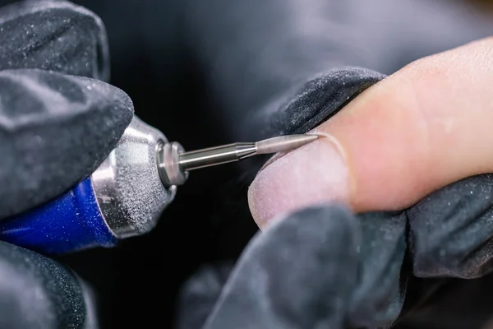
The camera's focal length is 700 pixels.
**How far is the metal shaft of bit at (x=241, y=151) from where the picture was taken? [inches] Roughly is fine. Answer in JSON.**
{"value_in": 4}

